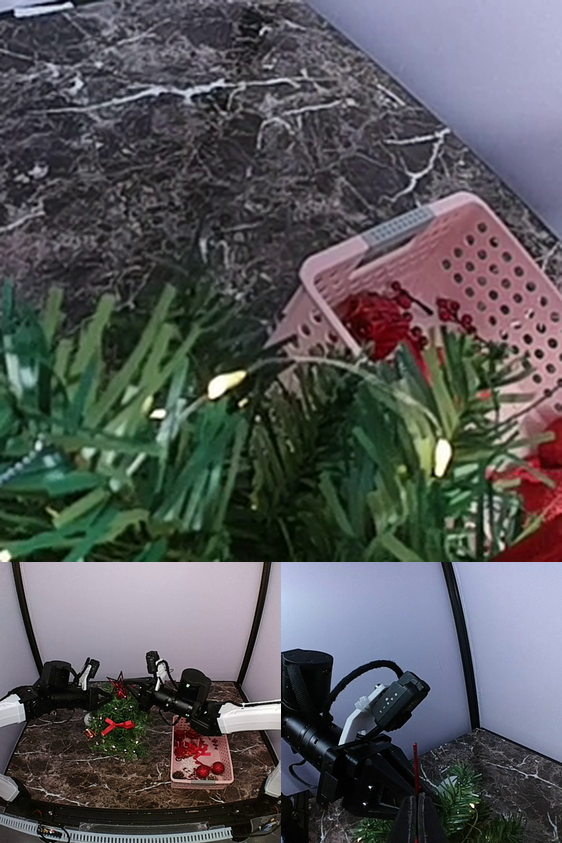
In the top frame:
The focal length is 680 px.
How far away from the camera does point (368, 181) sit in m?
0.603

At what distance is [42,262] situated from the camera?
40.6 centimetres

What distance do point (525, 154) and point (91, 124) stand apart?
1.686 feet

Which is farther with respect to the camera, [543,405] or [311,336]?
[543,405]

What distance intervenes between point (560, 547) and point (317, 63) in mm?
668

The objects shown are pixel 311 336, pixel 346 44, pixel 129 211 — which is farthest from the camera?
pixel 346 44

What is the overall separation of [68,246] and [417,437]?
34.1cm

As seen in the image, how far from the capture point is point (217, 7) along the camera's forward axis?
26.79 inches

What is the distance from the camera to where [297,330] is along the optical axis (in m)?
0.401

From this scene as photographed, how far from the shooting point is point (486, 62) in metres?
0.745

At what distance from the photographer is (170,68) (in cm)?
57.9

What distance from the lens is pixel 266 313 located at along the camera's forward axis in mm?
462

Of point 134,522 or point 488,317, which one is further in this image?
point 488,317

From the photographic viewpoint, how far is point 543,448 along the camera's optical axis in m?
0.473

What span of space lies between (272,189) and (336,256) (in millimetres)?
157

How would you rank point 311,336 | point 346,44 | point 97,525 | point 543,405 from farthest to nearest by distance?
point 346,44 > point 543,405 > point 311,336 > point 97,525

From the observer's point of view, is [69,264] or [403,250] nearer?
[69,264]

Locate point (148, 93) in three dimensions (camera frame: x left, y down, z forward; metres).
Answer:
(0.110, -0.158, 0.545)

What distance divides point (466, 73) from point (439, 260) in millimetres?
334

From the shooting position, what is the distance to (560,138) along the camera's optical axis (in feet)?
2.376

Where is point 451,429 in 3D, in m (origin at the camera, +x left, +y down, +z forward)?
(-0.034, 0.029, 0.130)

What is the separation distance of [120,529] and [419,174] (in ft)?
1.962

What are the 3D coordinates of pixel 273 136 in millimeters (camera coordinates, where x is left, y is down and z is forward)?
(5, -126, 582)
